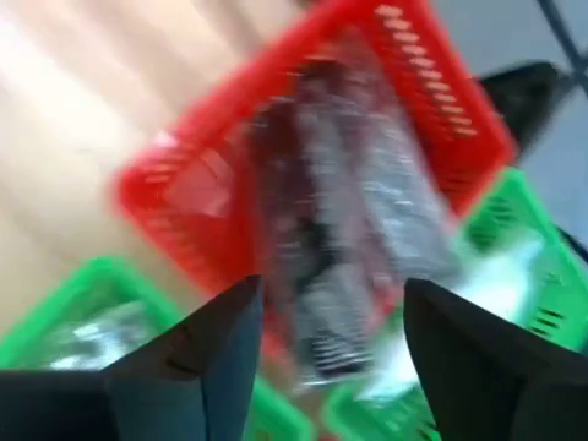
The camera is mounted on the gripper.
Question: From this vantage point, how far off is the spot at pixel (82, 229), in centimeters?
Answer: 17.7 cm

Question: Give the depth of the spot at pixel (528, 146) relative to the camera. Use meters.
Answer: 0.215 m

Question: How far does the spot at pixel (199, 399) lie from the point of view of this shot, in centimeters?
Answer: 5.7 cm

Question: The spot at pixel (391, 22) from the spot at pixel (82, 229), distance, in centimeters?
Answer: 17.0 cm

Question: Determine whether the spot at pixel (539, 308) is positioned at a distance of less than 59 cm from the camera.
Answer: yep

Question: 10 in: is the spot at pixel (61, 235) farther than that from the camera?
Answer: nope

